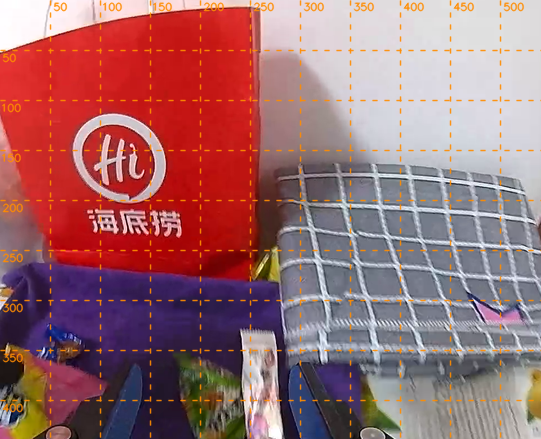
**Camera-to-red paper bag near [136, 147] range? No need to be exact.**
256 mm

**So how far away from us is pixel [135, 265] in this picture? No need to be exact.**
329 mm

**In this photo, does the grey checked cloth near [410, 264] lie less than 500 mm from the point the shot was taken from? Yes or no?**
yes

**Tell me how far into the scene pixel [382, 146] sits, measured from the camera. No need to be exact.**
397 mm

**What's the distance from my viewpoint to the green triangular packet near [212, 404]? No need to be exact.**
211 mm

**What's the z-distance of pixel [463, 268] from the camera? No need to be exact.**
332 mm

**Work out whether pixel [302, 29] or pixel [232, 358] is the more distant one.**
pixel [302, 29]

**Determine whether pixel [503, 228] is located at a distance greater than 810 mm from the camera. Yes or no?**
no

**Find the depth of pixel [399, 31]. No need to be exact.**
324 mm

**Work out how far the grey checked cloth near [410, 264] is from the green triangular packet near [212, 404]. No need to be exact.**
228 mm

